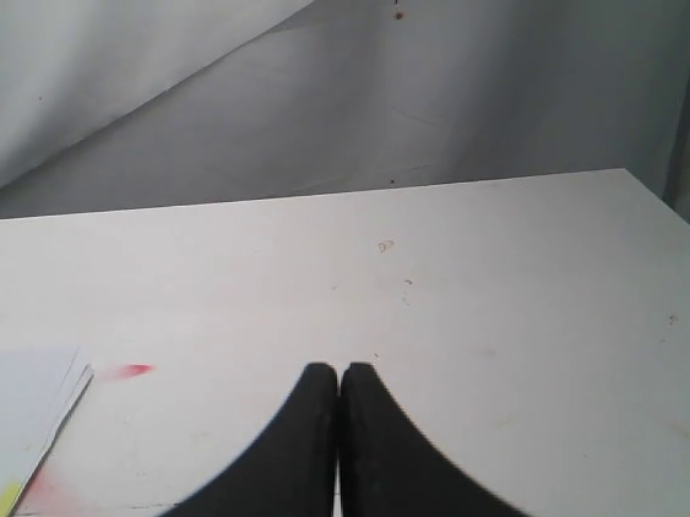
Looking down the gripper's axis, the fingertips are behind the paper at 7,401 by 10 inches.
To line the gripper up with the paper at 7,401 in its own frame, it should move 9 inches left and 6 inches down.
